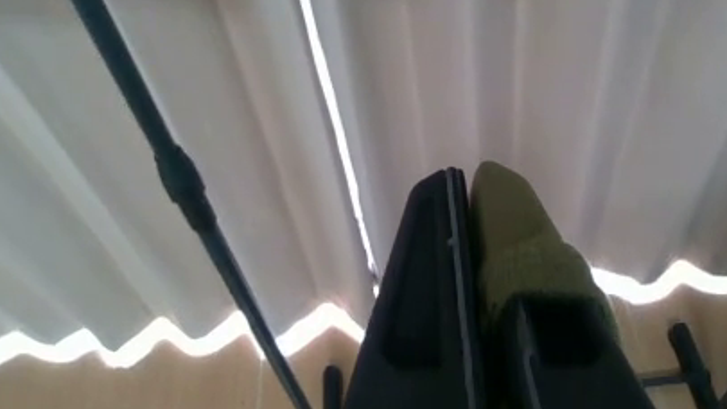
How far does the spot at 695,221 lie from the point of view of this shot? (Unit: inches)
42.6

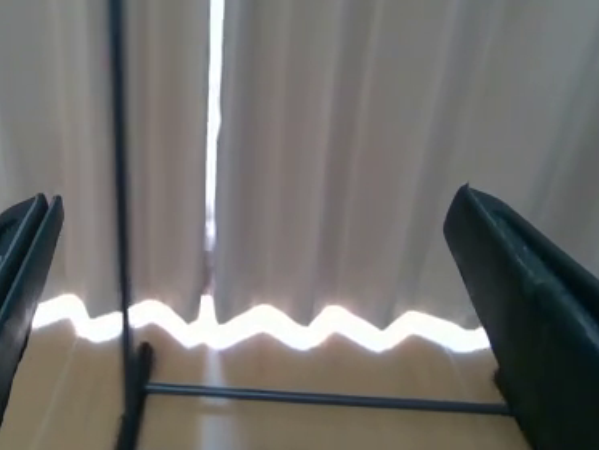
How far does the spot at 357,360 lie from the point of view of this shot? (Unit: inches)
46.9

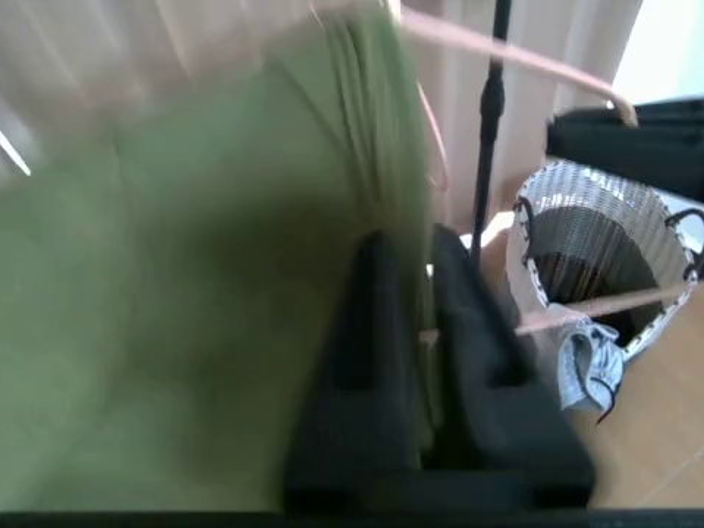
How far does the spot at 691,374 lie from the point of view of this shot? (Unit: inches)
47.1

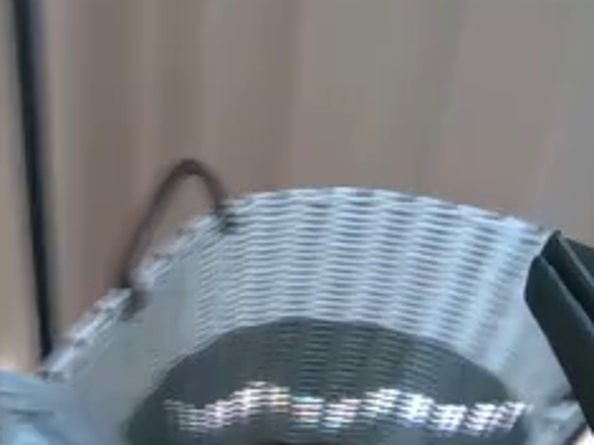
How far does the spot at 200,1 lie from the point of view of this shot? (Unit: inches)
34.6

